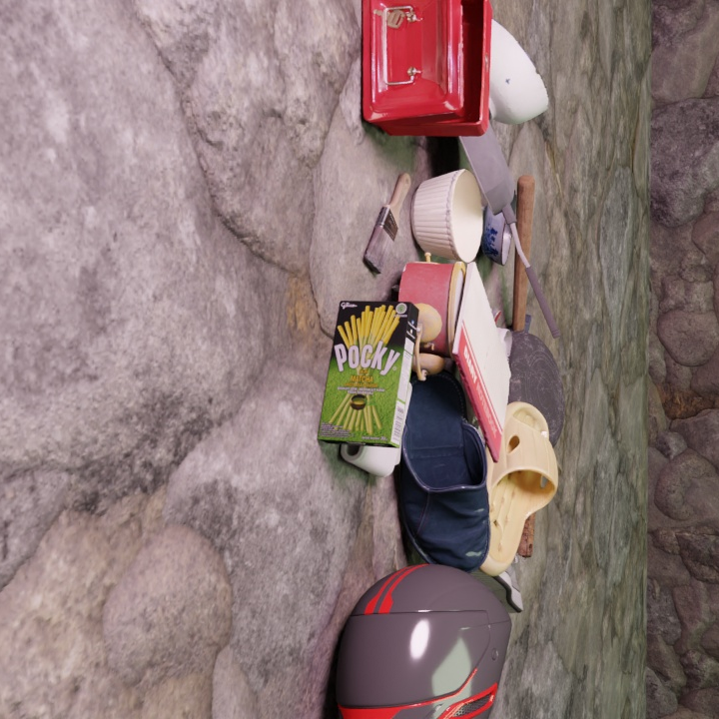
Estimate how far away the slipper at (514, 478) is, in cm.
123.2
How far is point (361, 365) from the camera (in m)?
0.925
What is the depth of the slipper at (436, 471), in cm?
109.7
